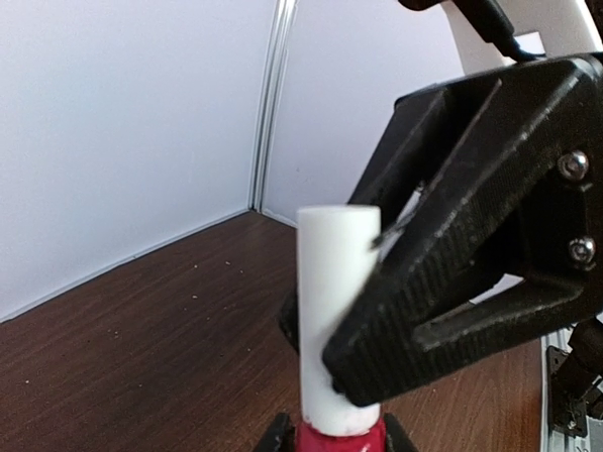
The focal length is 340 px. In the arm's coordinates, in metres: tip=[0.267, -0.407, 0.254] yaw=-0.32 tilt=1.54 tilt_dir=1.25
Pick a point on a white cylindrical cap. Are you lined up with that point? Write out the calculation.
White cylindrical cap: pixel (337, 256)
Going straight down, the gripper lands at: (335, 428)
Offset right in the picture ≈ -0.010 m
Offset up in the picture ≈ -0.010 m (as if seen from straight overhead; perspective puts the point's pixel above the landing spot)
Picture right, in the arm's axes = (cos(yaw), sin(yaw)) = (cos(-0.32), sin(-0.32)) = (0.949, -0.315)
Picture up, in the arm's axes = (-sin(yaw), cos(yaw)) = (0.315, 0.949)
Move = offset right × picture right + offset up × picture up = -0.010 × (0.949, -0.315) + (-0.010) × (0.315, 0.949) = (-0.013, -0.006) m
Target = tip + move = (0.267, -0.407) + (-0.013, -0.006) = (0.254, -0.413) m
Distance to move = √((-0.013)² + (-0.006)²) = 0.014 m
Lined up (within 0.02 m)? 0.014 < 0.02, so yes
